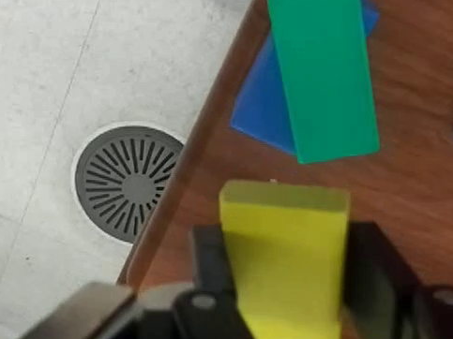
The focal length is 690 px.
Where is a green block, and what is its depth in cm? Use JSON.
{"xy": [312, 7], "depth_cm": 21.1}
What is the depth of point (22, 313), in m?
1.29
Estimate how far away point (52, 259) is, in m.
1.23
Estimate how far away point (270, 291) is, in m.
0.16
